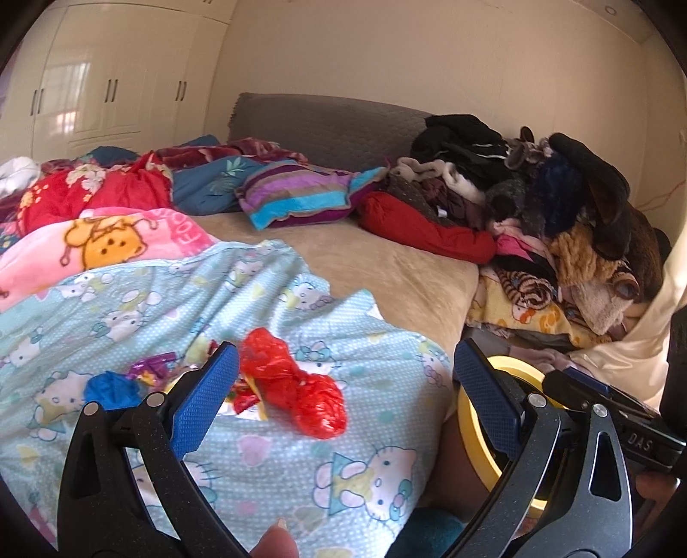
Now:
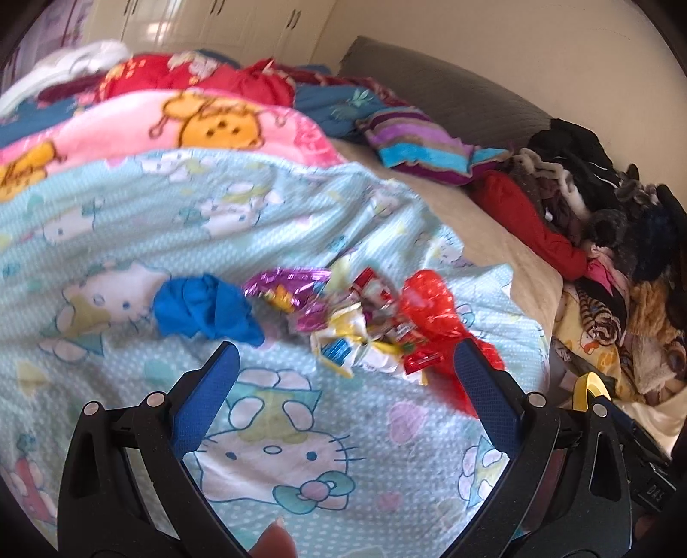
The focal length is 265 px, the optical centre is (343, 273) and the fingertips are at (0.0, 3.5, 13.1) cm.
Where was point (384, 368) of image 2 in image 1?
[227, 412]
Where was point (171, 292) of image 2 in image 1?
[90, 386]
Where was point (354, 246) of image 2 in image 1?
[209, 323]
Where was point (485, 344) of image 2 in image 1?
[314, 377]
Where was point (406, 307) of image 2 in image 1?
[243, 362]
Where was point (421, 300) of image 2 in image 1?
[257, 354]
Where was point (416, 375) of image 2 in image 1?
[251, 413]
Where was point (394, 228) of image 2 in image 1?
[249, 294]
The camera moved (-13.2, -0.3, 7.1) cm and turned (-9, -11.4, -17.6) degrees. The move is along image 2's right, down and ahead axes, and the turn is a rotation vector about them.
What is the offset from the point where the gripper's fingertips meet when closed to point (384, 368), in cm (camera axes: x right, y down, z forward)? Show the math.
Match in image 1: (227, 412)
Lens distortion: too large to triangulate
Estimated depth ≈ 18.5 cm
Right of the camera ≈ 3.0 cm
Down from the camera ≈ 7.0 cm
Offset = (right, down, depth) - fingertips = (3.0, 7.0, 18.5) - (0.0, 3.5, 13.1) = (3.0, 3.5, 5.4) cm
Would the fingertips close on that exact spot? no
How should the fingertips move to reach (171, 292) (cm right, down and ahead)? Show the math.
Match in image 1: (90, 386)
Lens distortion: too large to triangulate
Estimated depth ≈ 15.6 cm
Right of the camera ≈ -12.0 cm
Down from the camera ≈ 1.3 cm
Offset = (right, down, depth) - fingertips = (-12.0, 1.3, 15.6) - (0.0, 3.5, 13.1) = (-12.0, -2.2, 2.5) cm
Would the fingertips close on that exact spot? no
